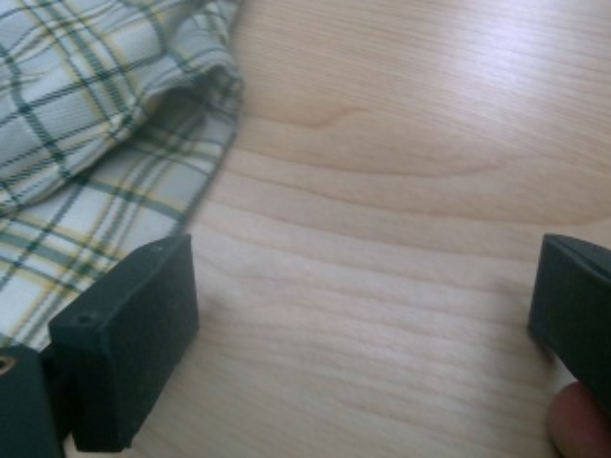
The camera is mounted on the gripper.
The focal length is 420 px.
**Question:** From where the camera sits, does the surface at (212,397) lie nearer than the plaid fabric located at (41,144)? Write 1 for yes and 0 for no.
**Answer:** 1

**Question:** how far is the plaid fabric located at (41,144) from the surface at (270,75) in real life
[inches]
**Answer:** 2.8

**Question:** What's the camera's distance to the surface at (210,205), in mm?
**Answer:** 119

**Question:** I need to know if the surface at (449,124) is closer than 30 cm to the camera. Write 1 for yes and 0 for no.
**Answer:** 1

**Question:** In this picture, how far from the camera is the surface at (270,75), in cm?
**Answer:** 14.3

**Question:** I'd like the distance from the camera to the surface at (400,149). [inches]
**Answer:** 4.9

